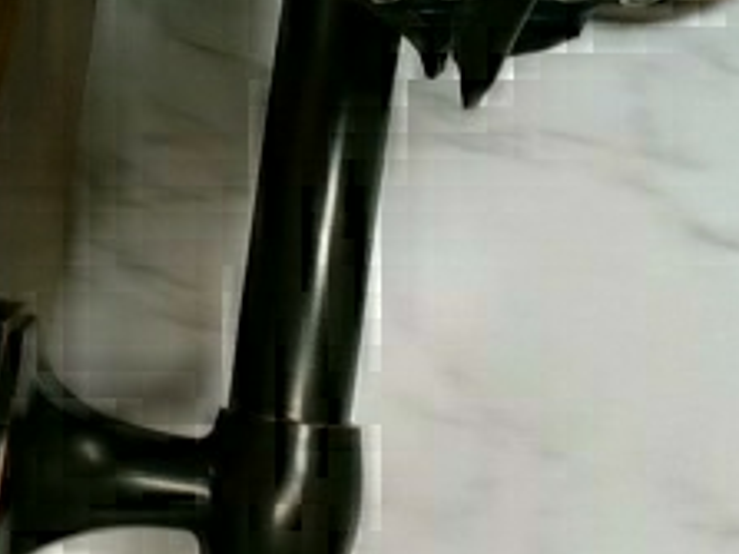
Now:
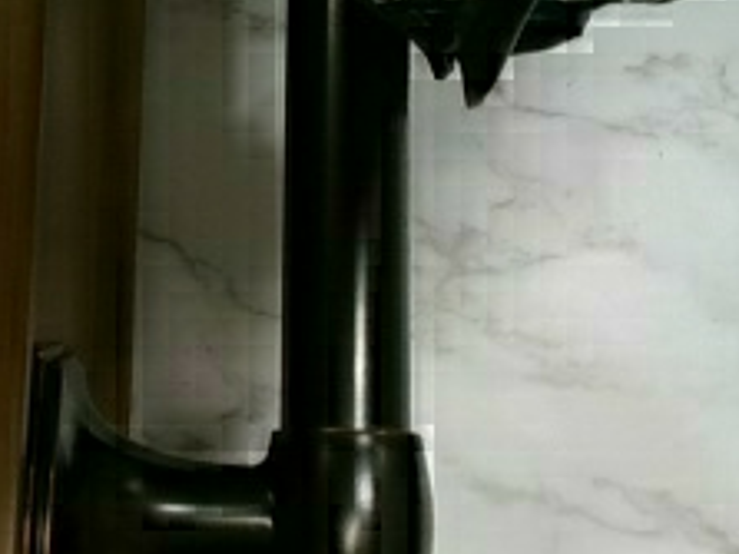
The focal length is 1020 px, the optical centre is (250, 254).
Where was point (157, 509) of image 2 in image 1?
moved
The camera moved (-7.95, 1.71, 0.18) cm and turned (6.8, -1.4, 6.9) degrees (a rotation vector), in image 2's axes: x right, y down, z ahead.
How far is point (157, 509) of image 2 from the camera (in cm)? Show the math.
Same point in image 1: it moved, so can't triangulate
Depth ~ 13.2 cm
